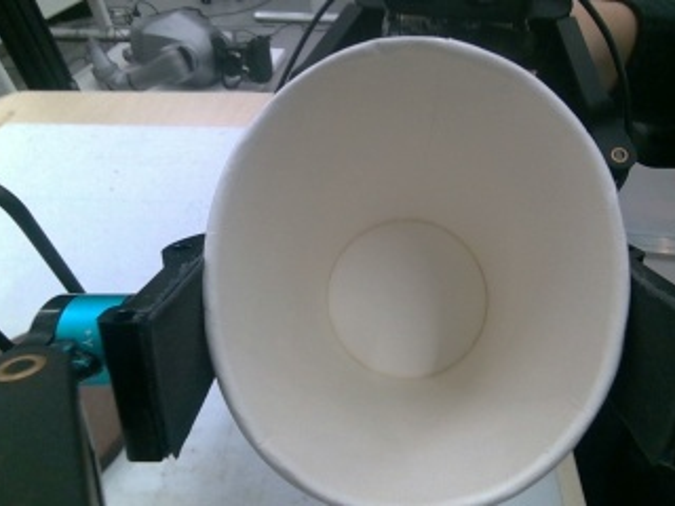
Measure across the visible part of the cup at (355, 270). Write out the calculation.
Physical size: about 7.5 cm
Opposite edges: (207, 270), (627, 270)
Size in the image = 627 - 207 = 420 px
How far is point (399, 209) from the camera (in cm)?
11.4
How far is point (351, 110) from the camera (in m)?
0.091
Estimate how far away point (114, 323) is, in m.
0.066
